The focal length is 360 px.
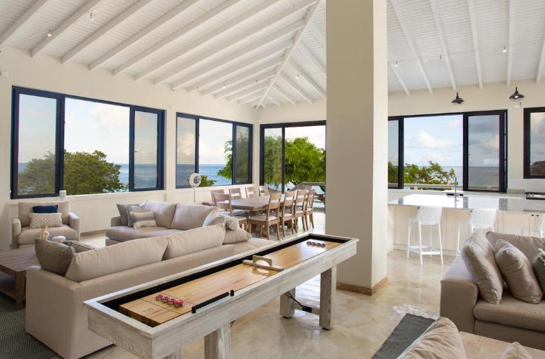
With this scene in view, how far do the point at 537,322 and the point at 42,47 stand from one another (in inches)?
296

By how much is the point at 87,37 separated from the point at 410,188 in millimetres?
7932

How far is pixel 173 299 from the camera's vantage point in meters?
1.82

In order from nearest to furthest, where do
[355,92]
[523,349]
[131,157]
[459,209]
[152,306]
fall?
[523,349]
[152,306]
[355,92]
[459,209]
[131,157]

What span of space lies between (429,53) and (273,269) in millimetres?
6878

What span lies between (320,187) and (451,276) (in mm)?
8163

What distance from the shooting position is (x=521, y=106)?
26.1 feet

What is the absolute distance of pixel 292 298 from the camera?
336cm

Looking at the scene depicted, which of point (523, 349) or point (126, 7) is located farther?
point (126, 7)

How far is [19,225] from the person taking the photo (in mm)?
5508

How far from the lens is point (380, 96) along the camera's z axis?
420cm

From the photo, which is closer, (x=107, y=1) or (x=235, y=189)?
(x=107, y=1)

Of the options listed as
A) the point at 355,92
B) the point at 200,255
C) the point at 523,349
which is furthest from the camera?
the point at 355,92

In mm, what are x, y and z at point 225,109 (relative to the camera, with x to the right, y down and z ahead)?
(-1380, -2059, 10828)

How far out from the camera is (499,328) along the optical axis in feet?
8.40

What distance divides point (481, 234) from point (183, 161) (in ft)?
25.5

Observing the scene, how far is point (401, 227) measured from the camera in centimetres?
594

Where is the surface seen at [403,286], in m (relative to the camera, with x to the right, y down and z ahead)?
(1.56, 1.28, 4.25)

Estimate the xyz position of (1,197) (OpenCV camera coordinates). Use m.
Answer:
(-4.53, 0.31, 6.22)

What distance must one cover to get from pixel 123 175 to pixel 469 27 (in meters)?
7.58

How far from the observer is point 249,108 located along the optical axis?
1183 cm

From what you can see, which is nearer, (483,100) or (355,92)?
(355,92)

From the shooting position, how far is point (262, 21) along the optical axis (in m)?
7.18
